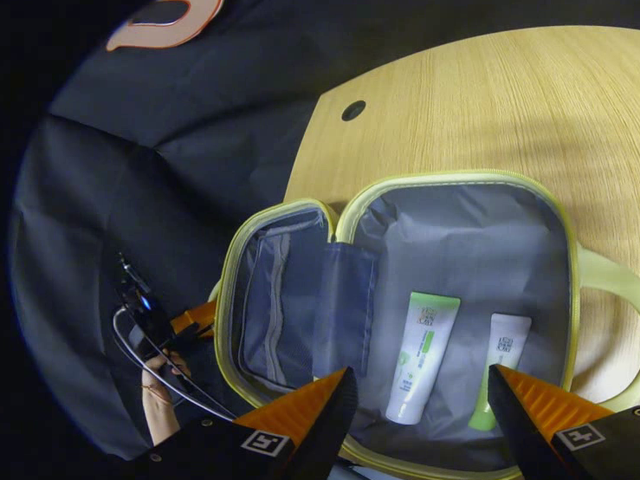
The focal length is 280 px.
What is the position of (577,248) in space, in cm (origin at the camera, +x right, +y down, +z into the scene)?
(15.8, 0.4, 12.0)

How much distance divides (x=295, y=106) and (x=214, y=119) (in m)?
0.21

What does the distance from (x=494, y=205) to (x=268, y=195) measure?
700 mm

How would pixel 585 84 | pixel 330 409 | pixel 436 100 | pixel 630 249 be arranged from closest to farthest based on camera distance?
pixel 330 409, pixel 630 249, pixel 585 84, pixel 436 100

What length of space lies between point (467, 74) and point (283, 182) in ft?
1.80

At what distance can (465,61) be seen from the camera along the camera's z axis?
1.074 ft

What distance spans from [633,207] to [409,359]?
11.38 inches

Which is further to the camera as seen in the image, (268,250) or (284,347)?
(268,250)

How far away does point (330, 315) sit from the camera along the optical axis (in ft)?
0.86

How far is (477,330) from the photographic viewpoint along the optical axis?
207mm

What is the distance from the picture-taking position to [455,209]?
0.23 metres

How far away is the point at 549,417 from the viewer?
58 millimetres

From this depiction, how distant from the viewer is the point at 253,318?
412 millimetres

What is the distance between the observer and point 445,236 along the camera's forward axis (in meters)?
0.26

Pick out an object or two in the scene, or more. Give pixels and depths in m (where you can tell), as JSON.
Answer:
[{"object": "smaller tube", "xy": [499, 360]}, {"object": "yellow-green suitcase", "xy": [464, 238], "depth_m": 0.240}, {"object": "lid", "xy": [274, 299], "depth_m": 0.398}, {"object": "wooden table", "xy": [594, 108], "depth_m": 0.171}]

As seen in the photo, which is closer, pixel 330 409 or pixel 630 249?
pixel 330 409

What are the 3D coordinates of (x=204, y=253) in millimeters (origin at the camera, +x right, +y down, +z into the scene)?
(-430, 47, 963)

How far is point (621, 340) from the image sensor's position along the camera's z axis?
11.8cm
